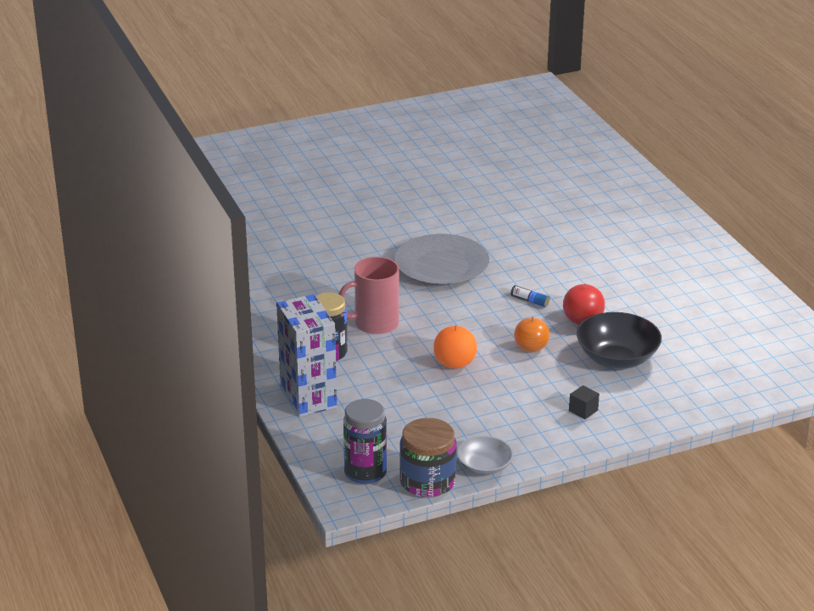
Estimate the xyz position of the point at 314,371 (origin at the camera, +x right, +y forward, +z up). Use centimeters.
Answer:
(-15.1, 281.7, -10.7)

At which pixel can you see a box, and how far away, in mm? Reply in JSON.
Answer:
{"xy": [307, 355], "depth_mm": 2795}

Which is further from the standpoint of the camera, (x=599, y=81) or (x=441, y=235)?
(x=599, y=81)

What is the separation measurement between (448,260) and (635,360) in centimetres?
48.8

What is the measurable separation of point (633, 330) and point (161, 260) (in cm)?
84.6

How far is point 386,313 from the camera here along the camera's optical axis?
3.039m

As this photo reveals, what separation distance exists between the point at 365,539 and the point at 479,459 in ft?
2.901

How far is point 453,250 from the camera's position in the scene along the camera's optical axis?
129.24 inches

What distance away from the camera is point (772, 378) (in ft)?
9.677

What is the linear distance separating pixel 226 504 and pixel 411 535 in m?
0.994

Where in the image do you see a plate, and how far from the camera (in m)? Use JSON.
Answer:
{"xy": [442, 258], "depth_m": 3.263}

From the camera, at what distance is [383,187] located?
3498 mm

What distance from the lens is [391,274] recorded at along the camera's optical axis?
3067 mm

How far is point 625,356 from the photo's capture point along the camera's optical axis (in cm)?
299.4

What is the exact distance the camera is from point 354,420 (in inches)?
104.08

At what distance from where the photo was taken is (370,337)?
10.006ft

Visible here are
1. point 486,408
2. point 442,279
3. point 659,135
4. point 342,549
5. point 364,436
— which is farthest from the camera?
point 659,135

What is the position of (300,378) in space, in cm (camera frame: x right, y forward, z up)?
(-17.3, 281.3, -11.8)

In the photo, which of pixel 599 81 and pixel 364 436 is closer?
pixel 364 436
